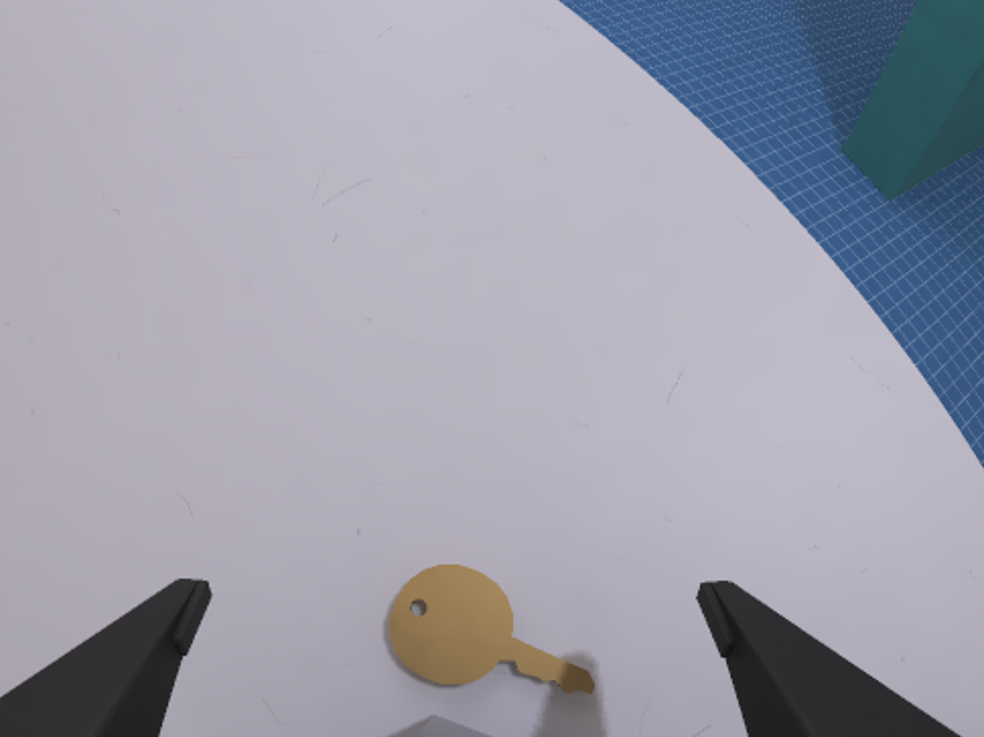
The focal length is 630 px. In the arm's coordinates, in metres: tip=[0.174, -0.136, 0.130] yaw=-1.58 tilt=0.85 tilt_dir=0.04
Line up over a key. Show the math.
Key: at (467, 632)
Where the gripper would land if lowered straight down: (462, 611)
Gap right in the image ≈ 0.001 m
Gap up in the image ≈ -0.005 m
Image right, in the arm's axes = (cos(yaw), sin(yaw)) = (cos(-1.58), sin(-1.58)) = (-0.009, -1.000)
Image up, in the arm's axes = (-sin(yaw), cos(yaw)) = (1.000, -0.009)
Move = gap right × image right + gap up × image up = 0.001 × (-0.009, -1.000) + (-0.005) × (1.000, -0.009) = (-0.005, -0.001) m
New position = tip + move = (0.174, -0.136) + (-0.005, -0.001) = (0.169, -0.137) m
Distance to move = √((-0.005)² + (-0.001)²) = 0.005 m
Already lined up (within 0.02 m)? 0.005 < 0.02, so yes
